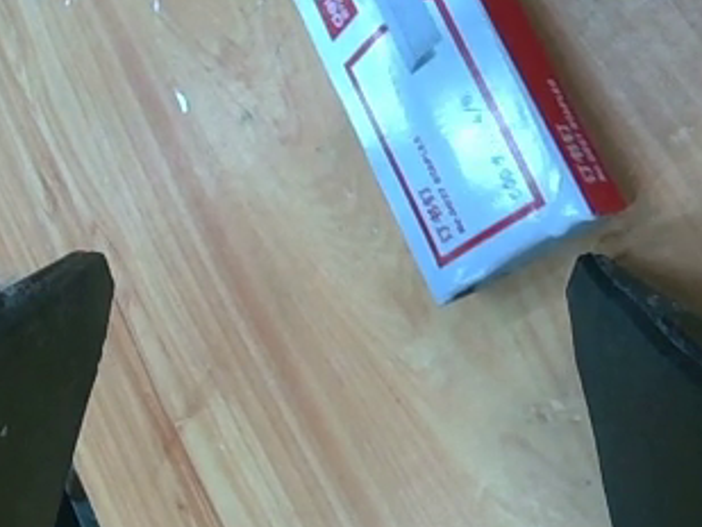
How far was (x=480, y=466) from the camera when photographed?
0.180 meters

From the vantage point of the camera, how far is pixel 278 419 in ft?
0.732

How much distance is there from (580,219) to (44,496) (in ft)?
0.289

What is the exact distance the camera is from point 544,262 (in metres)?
0.158

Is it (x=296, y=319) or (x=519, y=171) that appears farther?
(x=296, y=319)

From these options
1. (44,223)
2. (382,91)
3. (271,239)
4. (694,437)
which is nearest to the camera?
(694,437)

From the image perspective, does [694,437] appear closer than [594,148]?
Yes

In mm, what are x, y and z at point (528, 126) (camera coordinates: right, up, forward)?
(28, 22, 139)

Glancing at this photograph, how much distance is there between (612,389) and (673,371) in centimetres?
2.8

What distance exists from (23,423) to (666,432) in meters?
0.081

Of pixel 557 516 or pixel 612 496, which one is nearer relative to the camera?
pixel 612 496

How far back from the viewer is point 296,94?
194 millimetres

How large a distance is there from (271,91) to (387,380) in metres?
0.069

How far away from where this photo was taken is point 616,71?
0.458 feet

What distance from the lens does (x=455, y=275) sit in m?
0.158

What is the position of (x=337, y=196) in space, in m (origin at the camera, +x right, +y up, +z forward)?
(-0.003, 0.015, 0.192)

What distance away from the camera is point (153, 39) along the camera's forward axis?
227 millimetres

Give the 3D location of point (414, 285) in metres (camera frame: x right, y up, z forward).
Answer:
(0.013, -0.004, 0.182)

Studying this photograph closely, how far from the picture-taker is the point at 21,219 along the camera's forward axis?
0.302 meters

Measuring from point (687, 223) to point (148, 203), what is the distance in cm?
15.2

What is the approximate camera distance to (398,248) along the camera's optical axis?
0.183m

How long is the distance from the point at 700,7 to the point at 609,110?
22 mm

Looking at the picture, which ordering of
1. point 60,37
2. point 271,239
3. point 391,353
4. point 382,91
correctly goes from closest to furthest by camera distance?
point 382,91
point 391,353
point 271,239
point 60,37
